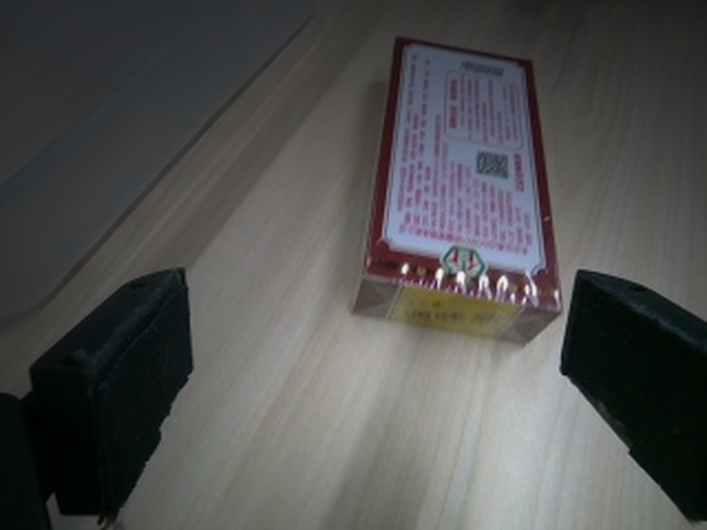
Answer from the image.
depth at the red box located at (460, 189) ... 0.16 m
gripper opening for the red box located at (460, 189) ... 0.06 m
